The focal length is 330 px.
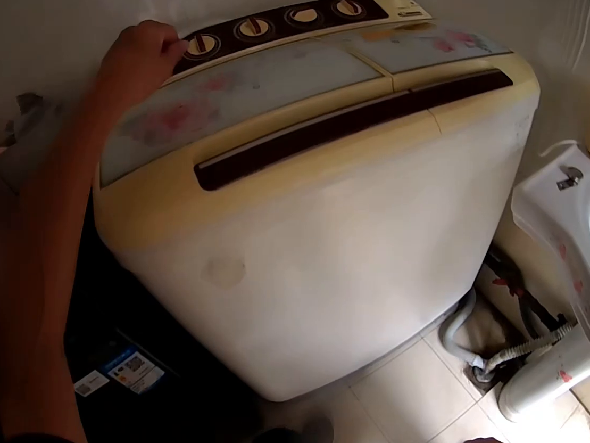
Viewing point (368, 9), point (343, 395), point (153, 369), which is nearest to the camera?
point (153, 369)

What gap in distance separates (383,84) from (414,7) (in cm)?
46.9

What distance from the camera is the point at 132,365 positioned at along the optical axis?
402 mm

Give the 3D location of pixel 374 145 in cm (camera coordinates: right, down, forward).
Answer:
(9.4, -9.2, 37.4)

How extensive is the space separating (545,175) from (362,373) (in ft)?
2.693

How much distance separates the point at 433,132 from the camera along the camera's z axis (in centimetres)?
38.7

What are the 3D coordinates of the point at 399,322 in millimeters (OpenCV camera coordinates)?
(246, 238, 721)

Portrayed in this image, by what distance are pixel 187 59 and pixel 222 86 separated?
0.175 meters

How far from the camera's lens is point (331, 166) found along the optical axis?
37.1 centimetres

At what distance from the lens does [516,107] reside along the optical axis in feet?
1.441

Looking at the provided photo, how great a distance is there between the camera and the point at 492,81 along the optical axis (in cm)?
42.6

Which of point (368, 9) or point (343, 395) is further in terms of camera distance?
point (343, 395)

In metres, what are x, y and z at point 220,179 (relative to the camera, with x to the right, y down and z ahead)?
(-0.081, -0.046, 0.345)

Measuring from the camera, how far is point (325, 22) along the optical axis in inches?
24.16

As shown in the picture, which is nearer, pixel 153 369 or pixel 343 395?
pixel 153 369

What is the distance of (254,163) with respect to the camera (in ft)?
1.157

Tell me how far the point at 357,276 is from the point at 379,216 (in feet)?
0.408

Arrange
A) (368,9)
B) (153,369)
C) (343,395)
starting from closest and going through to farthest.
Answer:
(153,369) < (368,9) < (343,395)

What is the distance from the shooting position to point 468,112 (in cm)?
39.6

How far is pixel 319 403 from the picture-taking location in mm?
933

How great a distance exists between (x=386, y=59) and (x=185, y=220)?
38.3 centimetres

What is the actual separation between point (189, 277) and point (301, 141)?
0.685 feet
